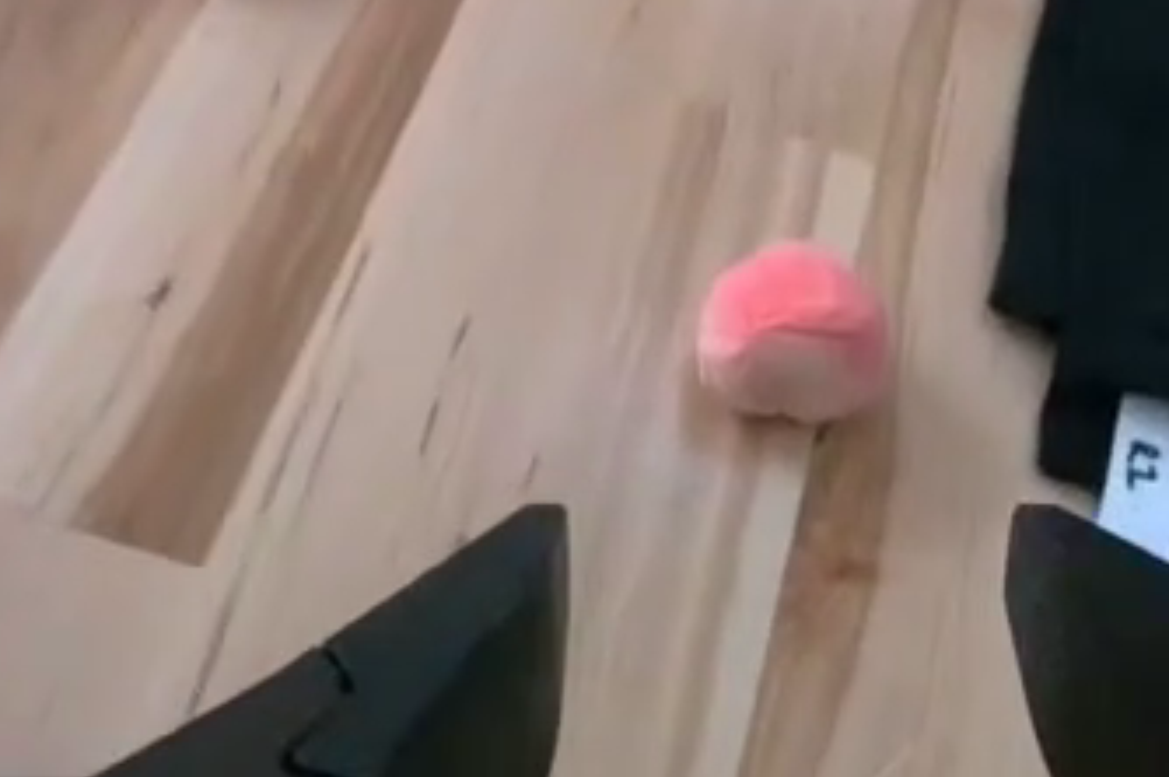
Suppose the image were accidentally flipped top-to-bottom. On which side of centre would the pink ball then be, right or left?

right

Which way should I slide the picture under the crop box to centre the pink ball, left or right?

left

